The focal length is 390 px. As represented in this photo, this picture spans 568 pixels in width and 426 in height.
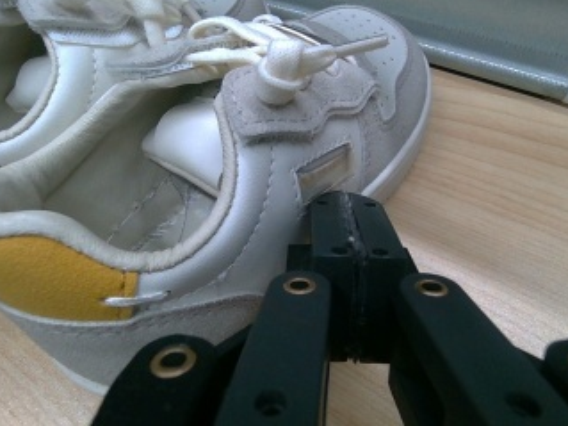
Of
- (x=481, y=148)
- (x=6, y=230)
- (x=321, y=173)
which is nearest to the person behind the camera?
(x=6, y=230)

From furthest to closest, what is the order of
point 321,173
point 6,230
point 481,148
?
point 481,148 → point 321,173 → point 6,230

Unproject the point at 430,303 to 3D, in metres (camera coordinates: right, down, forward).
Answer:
(0.025, 0.016, 0.065)

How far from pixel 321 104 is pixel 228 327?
0.188 ft

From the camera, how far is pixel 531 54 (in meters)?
0.17

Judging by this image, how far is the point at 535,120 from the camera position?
0.15 metres

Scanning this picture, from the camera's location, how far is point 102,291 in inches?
2.89

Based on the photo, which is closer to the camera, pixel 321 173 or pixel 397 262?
pixel 397 262

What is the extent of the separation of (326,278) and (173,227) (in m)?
0.07

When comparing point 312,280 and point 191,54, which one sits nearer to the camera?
point 312,280

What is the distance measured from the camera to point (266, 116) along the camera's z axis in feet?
0.28

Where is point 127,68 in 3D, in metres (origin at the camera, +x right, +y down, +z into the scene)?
(-0.039, -0.036, 0.100)

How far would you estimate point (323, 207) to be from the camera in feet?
0.31

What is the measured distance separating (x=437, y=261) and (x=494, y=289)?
0.02 metres

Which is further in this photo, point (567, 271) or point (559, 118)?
point (559, 118)

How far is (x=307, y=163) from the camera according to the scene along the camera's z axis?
93 mm

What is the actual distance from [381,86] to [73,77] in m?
0.09

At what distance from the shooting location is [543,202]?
13.2cm

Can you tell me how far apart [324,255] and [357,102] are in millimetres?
49

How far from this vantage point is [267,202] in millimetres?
87

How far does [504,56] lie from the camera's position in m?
0.17

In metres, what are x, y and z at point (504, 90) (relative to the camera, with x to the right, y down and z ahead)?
(0.097, -0.054, 0.163)
